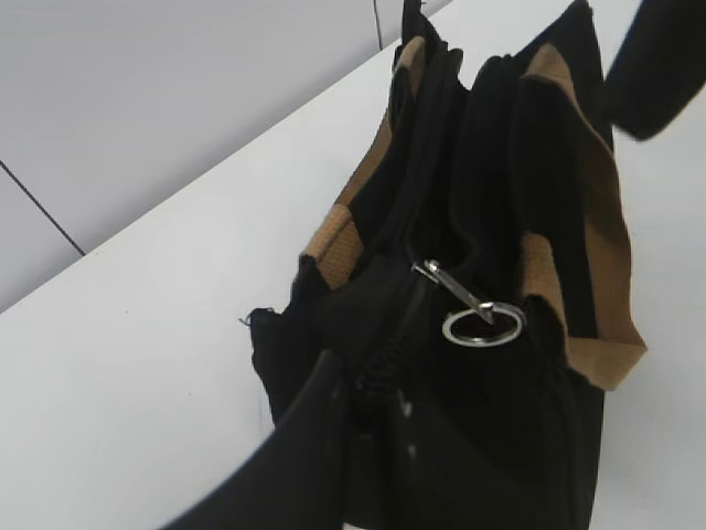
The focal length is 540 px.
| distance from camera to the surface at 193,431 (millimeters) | 367 |
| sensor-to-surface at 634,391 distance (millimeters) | 335 |
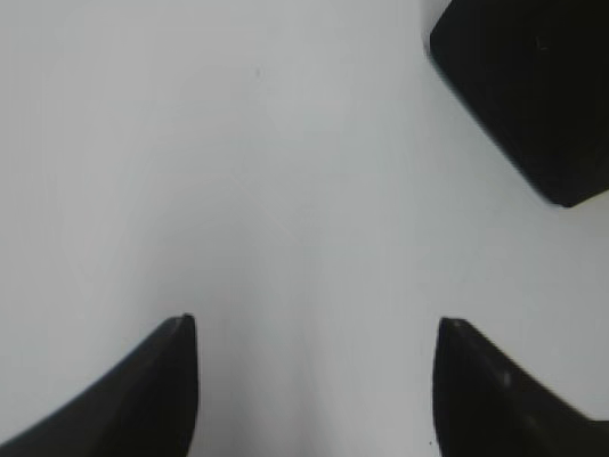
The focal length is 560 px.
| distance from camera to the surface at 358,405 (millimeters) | 318 |
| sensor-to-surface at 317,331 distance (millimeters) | 333 |
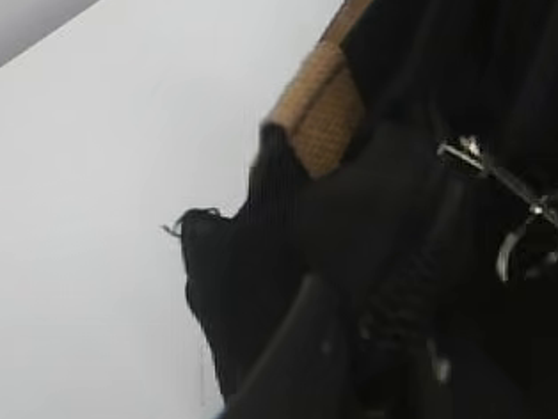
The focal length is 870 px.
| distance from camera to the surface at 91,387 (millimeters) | 392 |
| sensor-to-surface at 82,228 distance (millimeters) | 441 |
